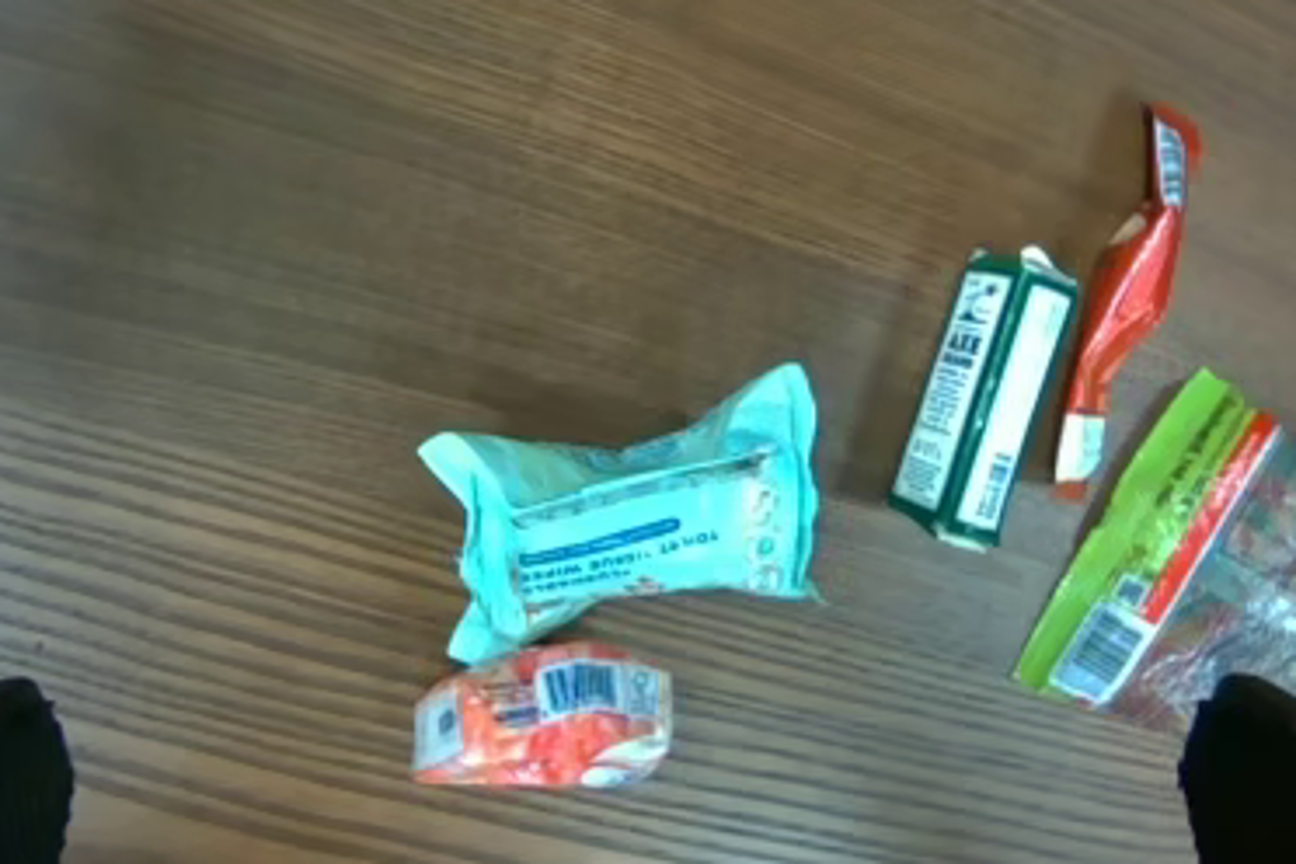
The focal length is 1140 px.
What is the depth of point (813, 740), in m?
0.414
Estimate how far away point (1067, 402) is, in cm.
40.4
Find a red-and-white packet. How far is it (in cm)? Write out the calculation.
Position in the image: (1130, 297)
Opposite edges: (1061, 491), (1188, 119)
Size in the image = sqrt((1188 - 1061)^2 + (491 - 119)^2) = 393 px
True size: about 14.7 cm
Depth = focal length * true size / size in the image = 1140 * 14.7 / 393 = 42.6 cm
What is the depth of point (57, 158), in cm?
32.0
